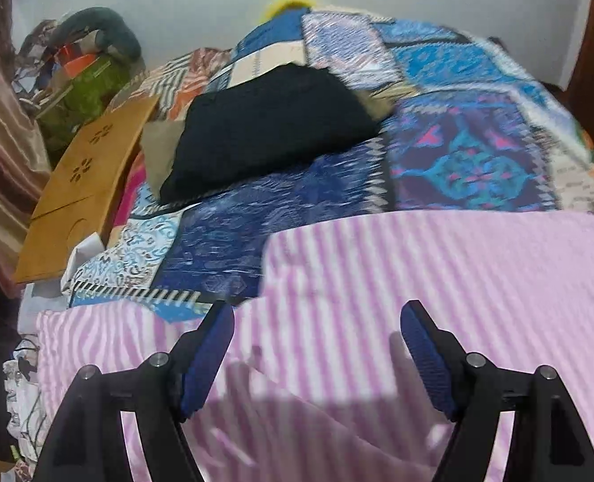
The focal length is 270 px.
the patchwork quilt at pixel 450,134 vs the point at 453,235 depth delta ... 69 mm.
the folded black garment at pixel 267,126 depth estimate ... 283 mm.
distance camera to the pink-and-white striped pants at pixel 450,286 ... 145 mm.
additional distance the point at 132,36 beyond the point at 211,435 ... 828 mm.
the point at 294,345 depth estimate ... 150 mm.
